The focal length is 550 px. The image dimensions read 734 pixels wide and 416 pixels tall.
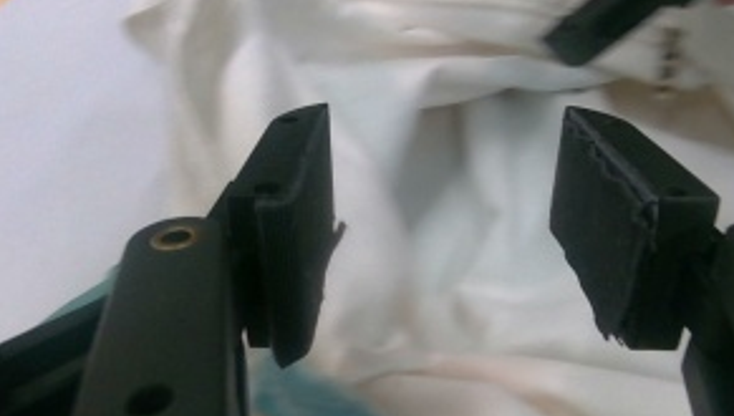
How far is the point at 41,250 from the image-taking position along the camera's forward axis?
27.5 centimetres

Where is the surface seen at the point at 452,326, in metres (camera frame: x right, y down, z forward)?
(0.036, 0.049, 0.226)

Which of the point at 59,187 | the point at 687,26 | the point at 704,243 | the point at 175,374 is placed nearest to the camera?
the point at 175,374

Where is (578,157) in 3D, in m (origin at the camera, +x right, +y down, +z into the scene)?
(0.041, -0.010, 0.102)

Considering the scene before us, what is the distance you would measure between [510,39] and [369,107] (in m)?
0.07

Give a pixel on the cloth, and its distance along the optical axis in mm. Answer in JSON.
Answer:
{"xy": [467, 316], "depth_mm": 229}

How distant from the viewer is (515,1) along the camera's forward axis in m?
0.25

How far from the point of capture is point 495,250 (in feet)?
0.83

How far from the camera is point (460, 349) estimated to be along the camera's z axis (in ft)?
0.72

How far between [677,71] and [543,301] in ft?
0.44

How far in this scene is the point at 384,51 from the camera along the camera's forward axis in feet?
0.89

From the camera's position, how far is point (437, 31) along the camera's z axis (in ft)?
0.87

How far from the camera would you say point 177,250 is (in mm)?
77

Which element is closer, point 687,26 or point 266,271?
point 266,271

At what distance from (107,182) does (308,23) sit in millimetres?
134

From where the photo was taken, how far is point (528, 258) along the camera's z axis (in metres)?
0.25

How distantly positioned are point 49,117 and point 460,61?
233 millimetres

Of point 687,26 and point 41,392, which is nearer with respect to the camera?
point 41,392
